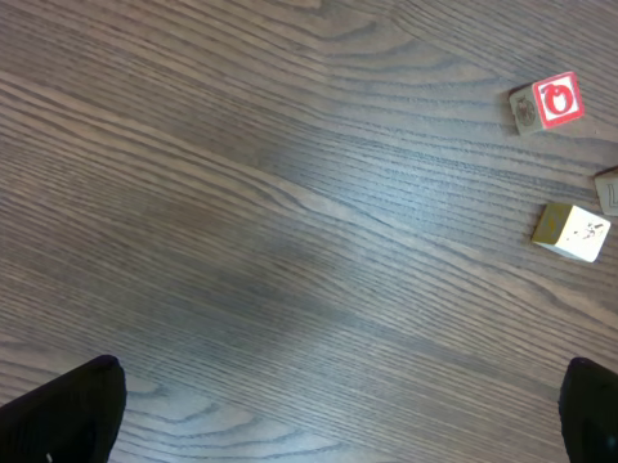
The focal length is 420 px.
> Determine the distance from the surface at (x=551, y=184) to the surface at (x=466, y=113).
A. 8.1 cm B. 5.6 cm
A
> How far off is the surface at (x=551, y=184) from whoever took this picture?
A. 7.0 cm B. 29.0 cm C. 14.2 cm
B
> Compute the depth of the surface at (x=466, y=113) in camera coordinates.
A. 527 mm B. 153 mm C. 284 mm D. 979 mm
C
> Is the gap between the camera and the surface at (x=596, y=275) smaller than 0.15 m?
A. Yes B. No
B
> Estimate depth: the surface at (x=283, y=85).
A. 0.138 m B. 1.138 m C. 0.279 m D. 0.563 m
C
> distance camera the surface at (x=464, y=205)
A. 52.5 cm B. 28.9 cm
B
